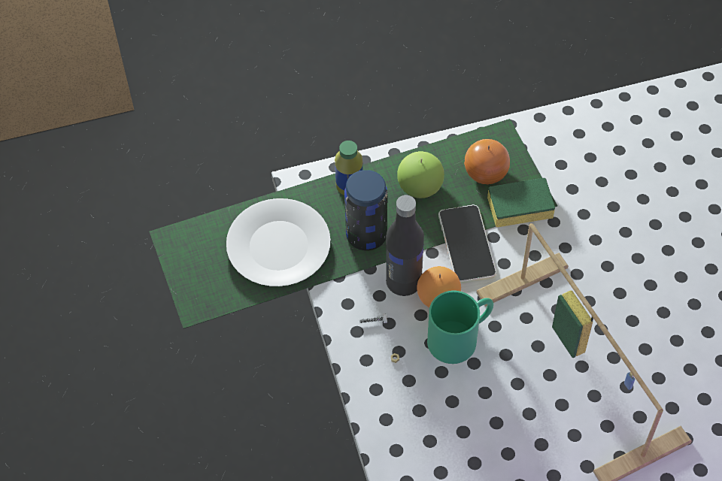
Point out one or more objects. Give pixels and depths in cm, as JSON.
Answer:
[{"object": "mug", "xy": [455, 320], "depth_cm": 226.9}, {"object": "jar", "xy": [365, 210], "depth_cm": 224.0}]

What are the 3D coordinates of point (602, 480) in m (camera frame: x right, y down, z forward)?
(0.367, 0.366, 2.111)

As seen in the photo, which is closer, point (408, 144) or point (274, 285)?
point (274, 285)

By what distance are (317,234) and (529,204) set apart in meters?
0.36

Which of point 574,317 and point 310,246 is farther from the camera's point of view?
point 310,246

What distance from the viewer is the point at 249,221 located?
2.37 metres

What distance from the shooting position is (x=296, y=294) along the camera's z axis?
10.680 feet

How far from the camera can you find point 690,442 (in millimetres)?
2147

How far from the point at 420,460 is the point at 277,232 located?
1.572 ft

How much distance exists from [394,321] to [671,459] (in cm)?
49.2

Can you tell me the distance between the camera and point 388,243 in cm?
219.8

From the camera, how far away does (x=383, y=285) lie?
7.595 feet

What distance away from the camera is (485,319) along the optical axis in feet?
7.47

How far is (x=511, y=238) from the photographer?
236.2cm

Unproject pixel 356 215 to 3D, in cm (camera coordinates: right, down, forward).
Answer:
(-0.8, -4.1, 226.0)

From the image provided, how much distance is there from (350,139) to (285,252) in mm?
1190

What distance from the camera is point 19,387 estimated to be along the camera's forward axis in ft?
10.28
